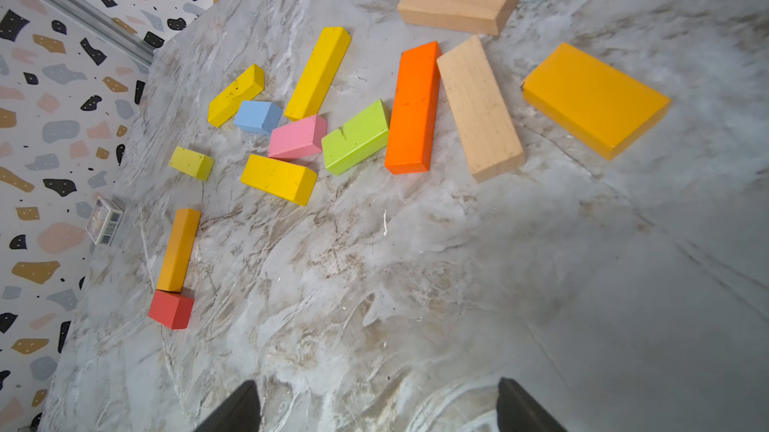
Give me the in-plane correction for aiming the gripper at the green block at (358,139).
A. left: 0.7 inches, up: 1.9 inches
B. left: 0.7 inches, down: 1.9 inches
A.
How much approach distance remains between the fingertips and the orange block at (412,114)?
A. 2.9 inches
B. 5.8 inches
B.
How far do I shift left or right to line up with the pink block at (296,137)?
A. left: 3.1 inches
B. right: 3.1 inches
A.
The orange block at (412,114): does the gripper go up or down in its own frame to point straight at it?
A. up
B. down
A.
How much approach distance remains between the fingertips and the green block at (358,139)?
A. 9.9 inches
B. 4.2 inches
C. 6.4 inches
C.
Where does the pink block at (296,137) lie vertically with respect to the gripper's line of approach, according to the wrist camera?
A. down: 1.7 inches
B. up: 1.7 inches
B.
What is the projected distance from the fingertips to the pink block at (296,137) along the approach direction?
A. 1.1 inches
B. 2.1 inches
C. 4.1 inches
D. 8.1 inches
D.
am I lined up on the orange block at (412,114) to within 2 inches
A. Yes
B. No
B.
